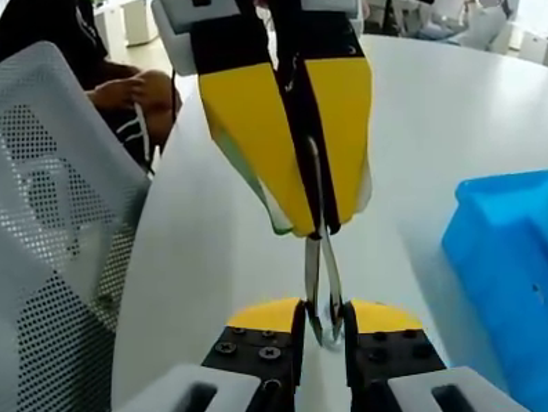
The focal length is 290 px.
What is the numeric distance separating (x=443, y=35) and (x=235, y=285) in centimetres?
247.8

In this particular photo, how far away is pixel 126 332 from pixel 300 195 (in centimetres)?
15.1

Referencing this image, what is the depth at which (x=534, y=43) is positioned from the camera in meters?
1.690

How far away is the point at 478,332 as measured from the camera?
0.443 feet

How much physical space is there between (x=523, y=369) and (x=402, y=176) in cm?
18.9

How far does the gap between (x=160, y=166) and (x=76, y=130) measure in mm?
91

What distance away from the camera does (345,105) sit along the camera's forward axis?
0.245ft

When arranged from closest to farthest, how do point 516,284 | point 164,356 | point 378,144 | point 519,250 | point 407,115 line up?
1. point 516,284
2. point 164,356
3. point 519,250
4. point 378,144
5. point 407,115

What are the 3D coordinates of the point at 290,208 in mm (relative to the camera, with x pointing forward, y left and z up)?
(74, -4, -1)

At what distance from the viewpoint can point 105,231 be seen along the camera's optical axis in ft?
0.703

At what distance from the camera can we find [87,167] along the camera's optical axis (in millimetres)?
201

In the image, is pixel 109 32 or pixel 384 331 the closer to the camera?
pixel 384 331

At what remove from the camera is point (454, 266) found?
0.552 feet

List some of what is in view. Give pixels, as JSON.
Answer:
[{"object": "tweezers", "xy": [312, 278]}]

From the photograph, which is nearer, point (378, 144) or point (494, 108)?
point (378, 144)

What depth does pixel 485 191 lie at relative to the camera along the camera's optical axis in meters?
0.155

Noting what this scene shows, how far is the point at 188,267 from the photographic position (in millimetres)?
186

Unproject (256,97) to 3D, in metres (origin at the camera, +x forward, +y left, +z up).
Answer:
(0.072, 0.005, 0.028)
